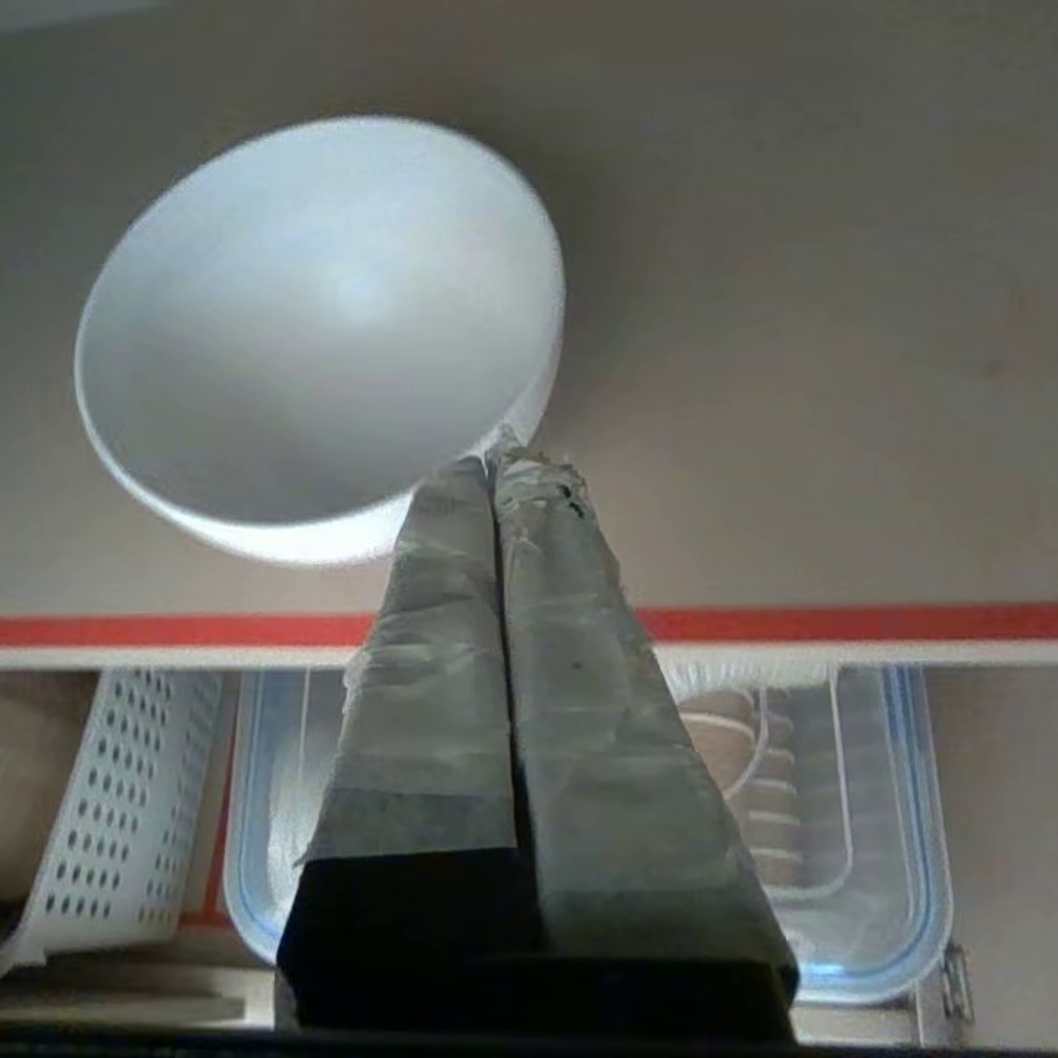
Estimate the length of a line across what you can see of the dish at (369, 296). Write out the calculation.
True size: about 12.4 cm
Endpoints: (130, 491), (520, 174)
Size in the image = sqrt((520 - 130)^2 + (491 - 174)^2) = 503 px
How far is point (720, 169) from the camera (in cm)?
29.5
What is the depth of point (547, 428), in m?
0.268
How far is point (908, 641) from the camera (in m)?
0.221
